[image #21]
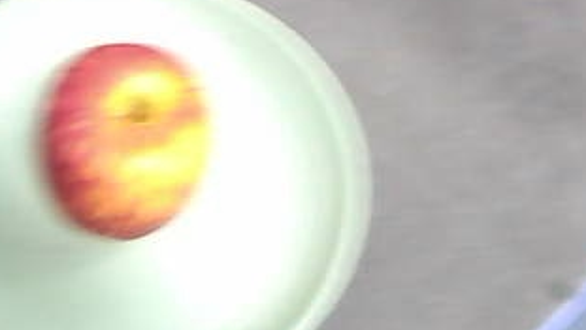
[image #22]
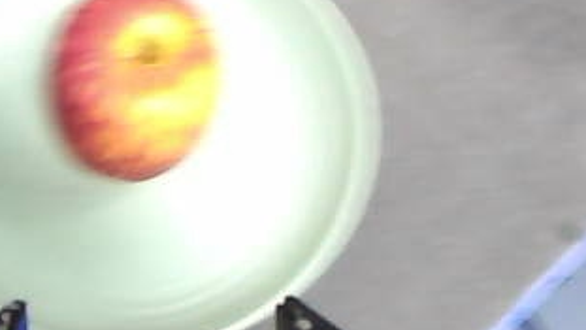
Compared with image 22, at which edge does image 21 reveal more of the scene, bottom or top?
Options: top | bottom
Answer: top
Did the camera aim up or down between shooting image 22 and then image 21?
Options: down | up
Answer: up
